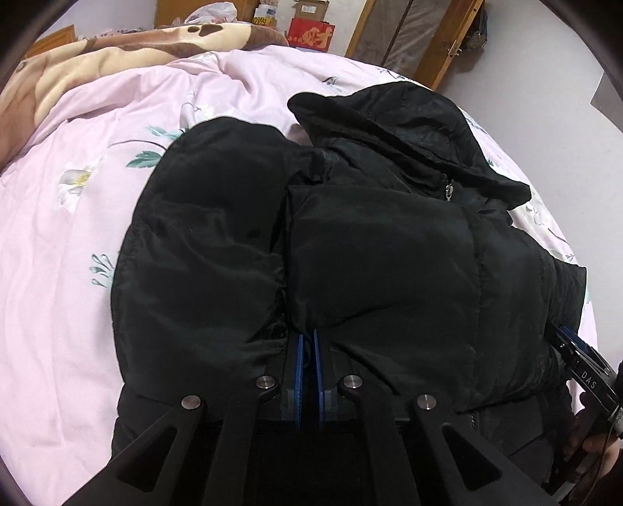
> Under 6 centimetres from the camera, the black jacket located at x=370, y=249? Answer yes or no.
no
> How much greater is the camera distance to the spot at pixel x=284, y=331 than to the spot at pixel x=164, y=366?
2.8 centimetres
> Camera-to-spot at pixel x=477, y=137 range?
43.6 centimetres
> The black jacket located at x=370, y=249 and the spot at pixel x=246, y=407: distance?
9.0 centimetres
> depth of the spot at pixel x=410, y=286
11.1 centimetres
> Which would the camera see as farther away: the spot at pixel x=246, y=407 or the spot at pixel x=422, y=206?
the spot at pixel x=422, y=206
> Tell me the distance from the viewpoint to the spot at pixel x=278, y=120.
23.6 centimetres
